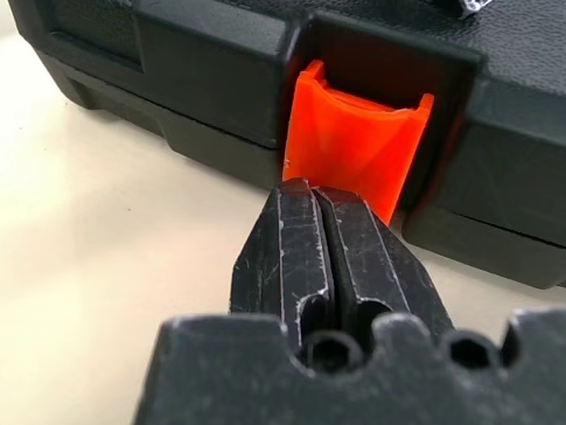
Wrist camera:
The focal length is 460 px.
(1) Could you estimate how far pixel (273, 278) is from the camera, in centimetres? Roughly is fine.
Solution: about 7 centimetres
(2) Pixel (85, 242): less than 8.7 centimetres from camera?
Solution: no
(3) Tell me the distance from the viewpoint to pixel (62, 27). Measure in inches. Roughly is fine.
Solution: about 5 inches
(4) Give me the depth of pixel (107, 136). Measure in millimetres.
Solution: about 161 millimetres
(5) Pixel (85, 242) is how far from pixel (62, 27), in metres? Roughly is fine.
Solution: about 0.06 metres
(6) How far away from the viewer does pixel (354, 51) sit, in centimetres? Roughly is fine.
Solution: about 10 centimetres
